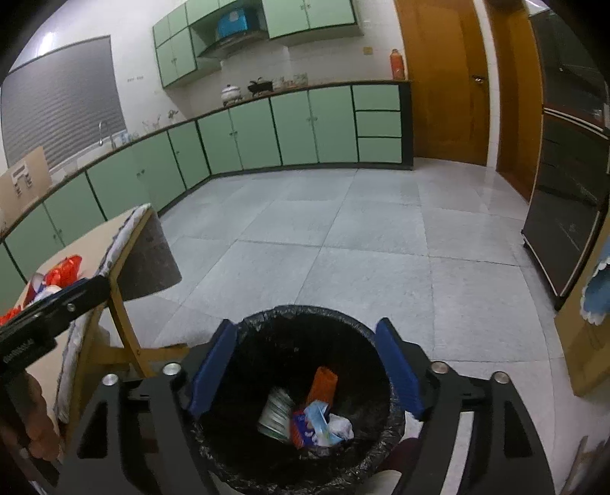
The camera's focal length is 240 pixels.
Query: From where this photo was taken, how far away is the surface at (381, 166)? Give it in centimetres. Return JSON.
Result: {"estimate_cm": 186.8}
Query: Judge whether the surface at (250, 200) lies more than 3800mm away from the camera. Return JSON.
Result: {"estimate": false}
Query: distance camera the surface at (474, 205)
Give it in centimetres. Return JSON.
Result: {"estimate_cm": 122.3}
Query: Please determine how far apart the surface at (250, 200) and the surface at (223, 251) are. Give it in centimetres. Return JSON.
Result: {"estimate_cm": 63.8}
